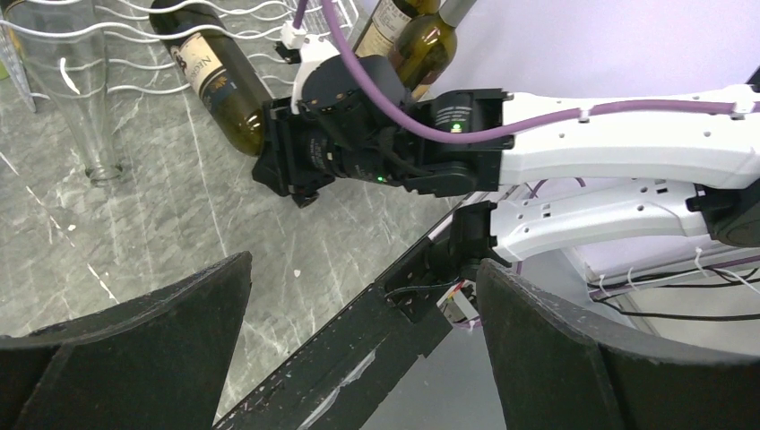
Operator: Find the left/right offset of the bottle at pixel (222, 78) relative to the tips of the gripper. Give it in cm. Return JSON. Use signs: + is left.
Robot: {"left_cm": 17.7}
Operator: How far in front of the tool tip does the bottle at pixel (222, 78) sit along the approach axis, ignoring sideways offset in cm? Return JSON.
Robot: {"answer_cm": 32.1}
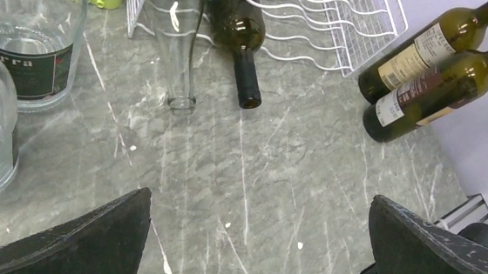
Operator: Find the left/right offset of the dark label at pixel (40, 71) relative to the tips of the gripper. Give it in cm. Return JSON. Positive means left.
Robot: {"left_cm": 19.6}
Operator: How far in front of the tool tip does the dark label at pixel (40, 71) sit along the approach axis, ignoring sideways offset in cm? Return JSON.
Robot: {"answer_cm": 17.5}
